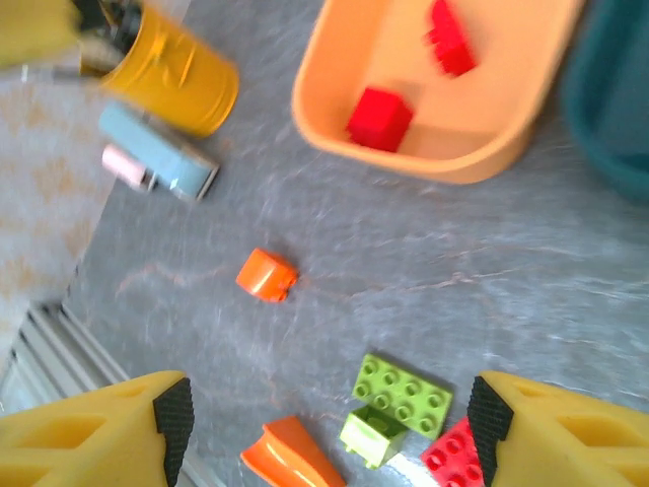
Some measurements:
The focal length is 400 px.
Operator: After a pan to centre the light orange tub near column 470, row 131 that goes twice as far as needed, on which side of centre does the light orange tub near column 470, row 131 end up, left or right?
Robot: Left.
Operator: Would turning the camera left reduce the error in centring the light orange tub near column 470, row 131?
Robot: No.
